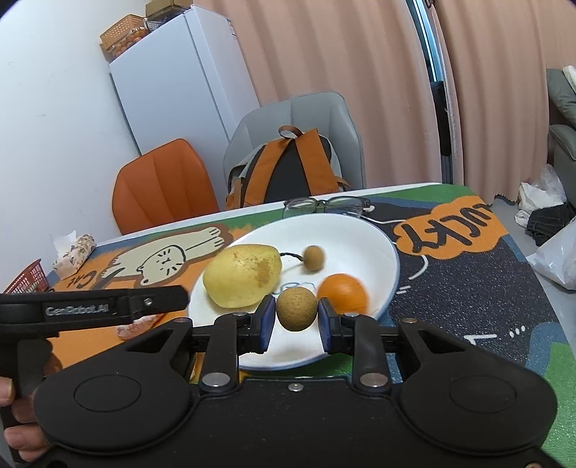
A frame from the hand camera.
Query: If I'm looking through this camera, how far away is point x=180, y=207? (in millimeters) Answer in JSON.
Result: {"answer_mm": 1084}
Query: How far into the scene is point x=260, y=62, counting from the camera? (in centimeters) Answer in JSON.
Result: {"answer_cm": 124}
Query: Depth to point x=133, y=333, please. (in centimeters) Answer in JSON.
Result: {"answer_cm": 27}
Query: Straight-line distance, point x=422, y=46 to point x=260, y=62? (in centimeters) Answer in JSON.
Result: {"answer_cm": 93}
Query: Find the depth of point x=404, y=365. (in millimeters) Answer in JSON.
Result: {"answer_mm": 77}
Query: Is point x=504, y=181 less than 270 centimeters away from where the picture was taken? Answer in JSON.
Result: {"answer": true}
